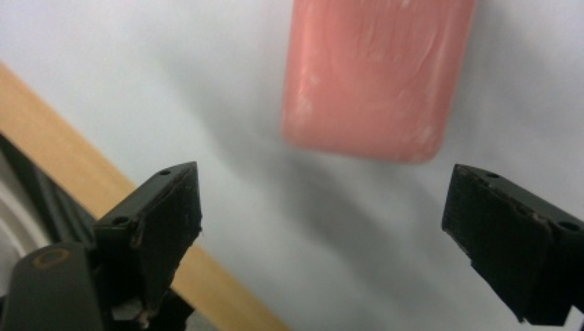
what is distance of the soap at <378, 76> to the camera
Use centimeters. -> 9.0 cm
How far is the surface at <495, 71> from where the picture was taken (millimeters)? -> 115 mm
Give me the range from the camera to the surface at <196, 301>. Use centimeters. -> 15.6 cm
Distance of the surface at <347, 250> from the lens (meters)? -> 0.140 m
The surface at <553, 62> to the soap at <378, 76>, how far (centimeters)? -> 7.7 cm
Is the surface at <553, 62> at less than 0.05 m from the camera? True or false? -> False
